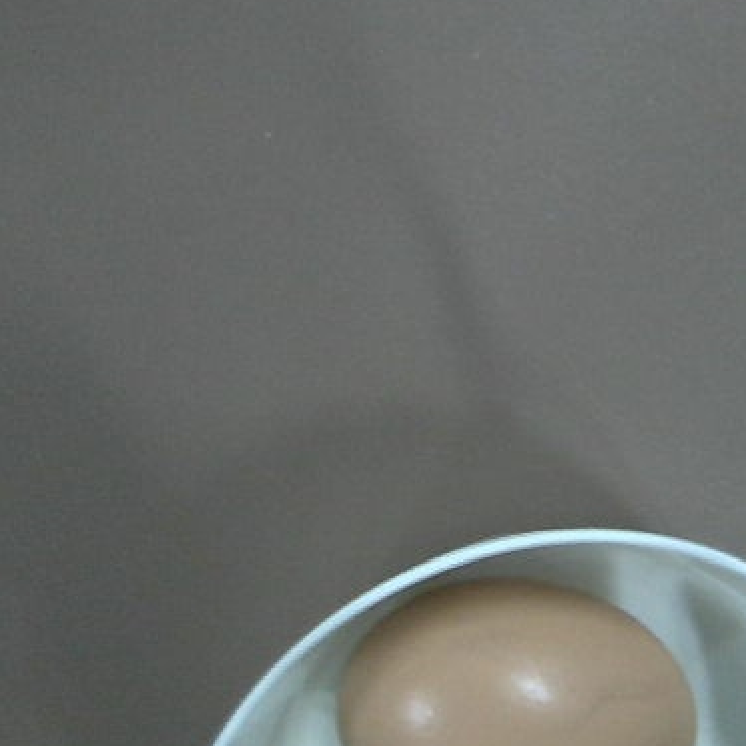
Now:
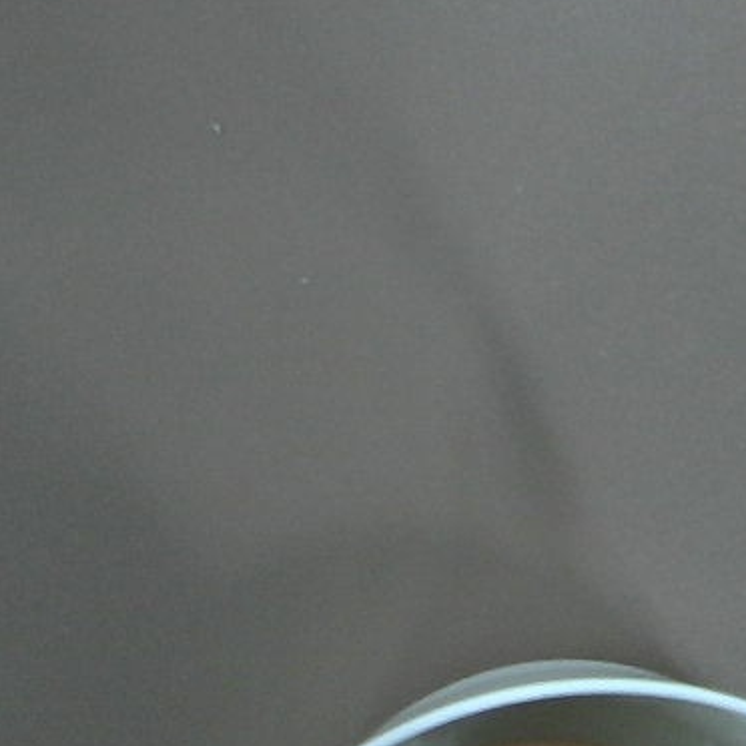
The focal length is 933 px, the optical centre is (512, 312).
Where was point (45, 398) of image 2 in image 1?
[18, 241]
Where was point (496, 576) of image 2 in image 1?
[445, 423]
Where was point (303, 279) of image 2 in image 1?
[268, 136]
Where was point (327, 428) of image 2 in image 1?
[289, 279]
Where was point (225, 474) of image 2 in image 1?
[191, 319]
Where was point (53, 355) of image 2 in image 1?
[26, 201]
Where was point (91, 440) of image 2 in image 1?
[63, 283]
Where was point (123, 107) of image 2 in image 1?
out of view
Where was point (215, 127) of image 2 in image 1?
out of view
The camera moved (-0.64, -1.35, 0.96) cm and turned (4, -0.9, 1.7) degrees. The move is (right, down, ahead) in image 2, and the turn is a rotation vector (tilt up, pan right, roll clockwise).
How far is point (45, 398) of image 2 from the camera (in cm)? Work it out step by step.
Same point in image 1: (18, 241)
Lens distortion: small
Corrected for the turn = (18, 241) rotated by (-4, 0.9, -1.7) degrees = (37, 321)
Shift in y = 321 - 398 = -77 px
Pixels from centre = 321 - 312 = 9 px
Depth = (focal length * move down - pixels from centre * move ahead) / shift = (933 * (-1.35) - 9 * 0.96) / (-77) = (-1259.55 - 8.64) / (-77) = -1268.19 / (-77) = 16.5 cm
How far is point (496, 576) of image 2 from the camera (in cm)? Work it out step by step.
Same point in image 1: (445, 423)
Lens distortion: small
Corrected for the turn = (445, 423) rotated by (-4, 0.9, -1.7) degrees = (463, 491)
Shift in y = 491 - 576 = -85 px
Pixels from centre = 491 - 312 = 179 px
Depth = (focal length * move down - pixels from centre * move ahead) / shift = (933 * (-1.35) - 179 * 0.96) / (-85) = (-1259.55 - 171.84) / (-85) = -1431.39 / (-85) = 16.8 cm
